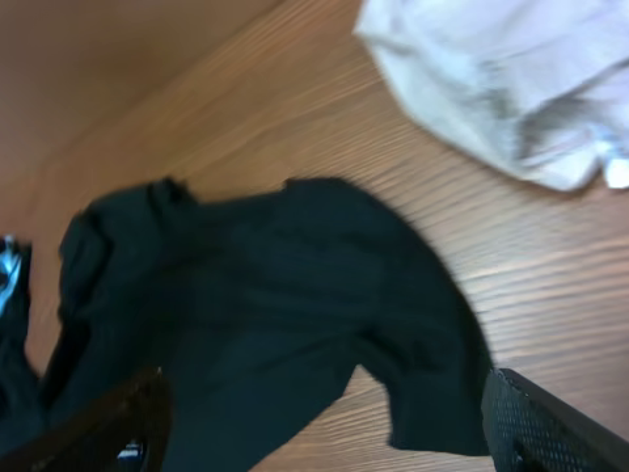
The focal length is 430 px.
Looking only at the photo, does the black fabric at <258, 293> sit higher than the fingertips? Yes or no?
Yes.
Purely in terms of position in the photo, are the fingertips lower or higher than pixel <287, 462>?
Higher.
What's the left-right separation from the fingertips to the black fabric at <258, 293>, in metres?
0.074 meters left.
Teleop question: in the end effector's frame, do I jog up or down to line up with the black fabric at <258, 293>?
Down.
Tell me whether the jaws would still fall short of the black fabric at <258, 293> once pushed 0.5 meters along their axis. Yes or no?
No.
